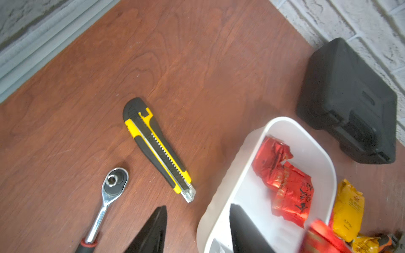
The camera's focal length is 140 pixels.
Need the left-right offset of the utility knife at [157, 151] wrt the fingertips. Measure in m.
Approximately 0.061 metres to the left.

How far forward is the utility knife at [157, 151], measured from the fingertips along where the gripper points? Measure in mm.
About 108 millimetres.

